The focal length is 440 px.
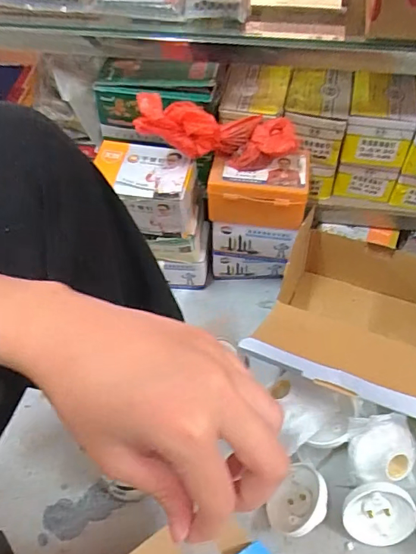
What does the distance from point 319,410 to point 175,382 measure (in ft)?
1.316

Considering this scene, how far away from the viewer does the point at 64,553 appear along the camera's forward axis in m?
0.499

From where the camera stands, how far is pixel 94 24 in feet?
1.633

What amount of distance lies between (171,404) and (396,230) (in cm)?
59.1

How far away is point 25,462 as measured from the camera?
55.8 centimetres

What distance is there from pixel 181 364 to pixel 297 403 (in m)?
0.391

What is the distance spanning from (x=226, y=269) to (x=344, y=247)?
0.590ft

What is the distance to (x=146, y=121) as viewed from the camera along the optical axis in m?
0.483

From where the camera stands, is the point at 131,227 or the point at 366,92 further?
the point at 366,92

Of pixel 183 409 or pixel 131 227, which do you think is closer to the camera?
pixel 183 409

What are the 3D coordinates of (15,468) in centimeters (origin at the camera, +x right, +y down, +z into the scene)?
(-24.3, 24.2, 55.3)

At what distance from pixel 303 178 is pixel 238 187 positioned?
79 mm

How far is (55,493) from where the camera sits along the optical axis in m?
0.534

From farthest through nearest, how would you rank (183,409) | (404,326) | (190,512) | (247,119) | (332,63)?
(404,326), (247,119), (332,63), (190,512), (183,409)

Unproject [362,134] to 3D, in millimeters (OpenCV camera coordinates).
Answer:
(191, -176, 546)

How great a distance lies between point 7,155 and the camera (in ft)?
0.935

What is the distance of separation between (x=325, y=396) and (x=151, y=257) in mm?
296

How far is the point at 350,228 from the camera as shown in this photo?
0.674m

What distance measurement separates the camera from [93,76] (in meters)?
0.580

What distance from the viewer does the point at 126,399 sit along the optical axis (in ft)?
0.536

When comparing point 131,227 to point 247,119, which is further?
point 247,119

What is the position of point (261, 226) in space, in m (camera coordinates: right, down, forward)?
(0.071, -0.065, 0.578)

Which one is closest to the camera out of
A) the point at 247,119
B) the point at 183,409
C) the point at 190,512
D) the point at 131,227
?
the point at 183,409
